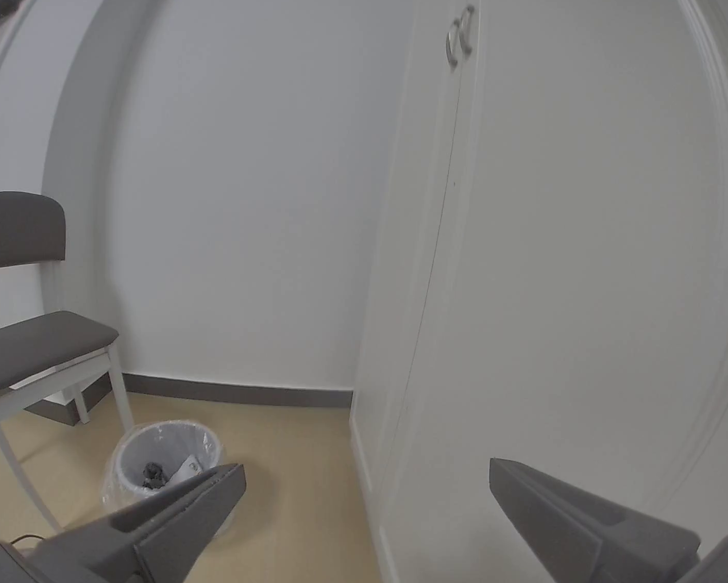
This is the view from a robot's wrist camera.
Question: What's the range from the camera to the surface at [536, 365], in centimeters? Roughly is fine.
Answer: It's 18 centimeters away.

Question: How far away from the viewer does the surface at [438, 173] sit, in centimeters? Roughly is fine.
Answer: It's roughly 41 centimeters from the lens.

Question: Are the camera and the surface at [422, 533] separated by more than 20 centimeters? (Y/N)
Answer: Y

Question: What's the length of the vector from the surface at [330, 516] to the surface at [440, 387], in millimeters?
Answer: They're about 557 millimeters apart.

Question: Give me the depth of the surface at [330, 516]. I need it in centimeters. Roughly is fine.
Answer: That's 55 centimeters.

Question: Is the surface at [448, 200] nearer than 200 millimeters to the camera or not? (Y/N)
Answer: N

